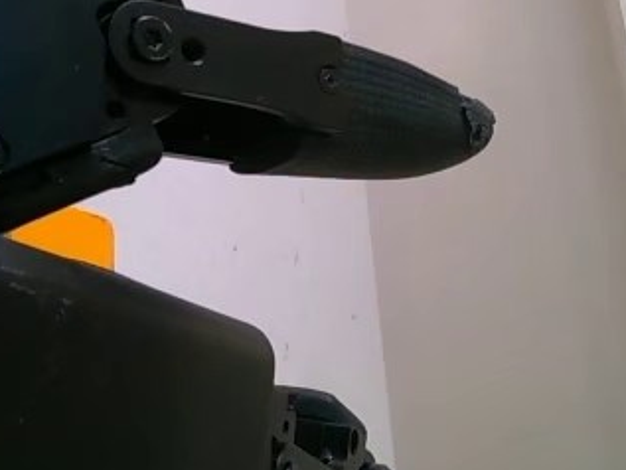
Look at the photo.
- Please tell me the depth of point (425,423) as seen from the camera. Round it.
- 0.54 m
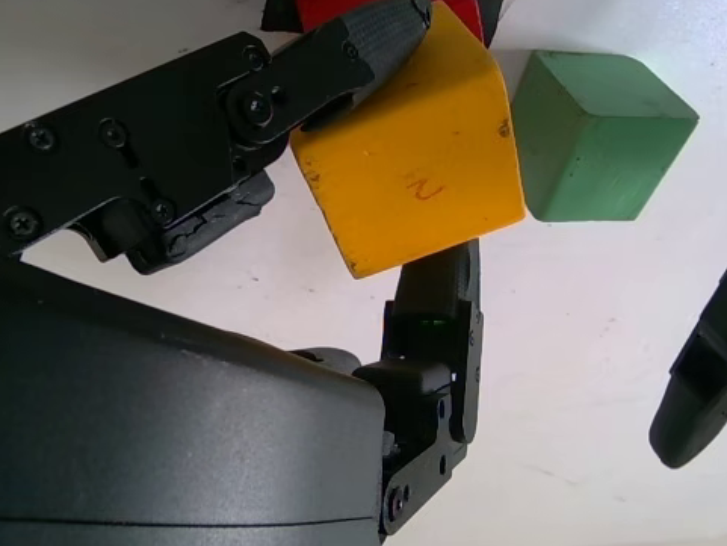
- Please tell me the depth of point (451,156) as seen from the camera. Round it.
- 0.12 m
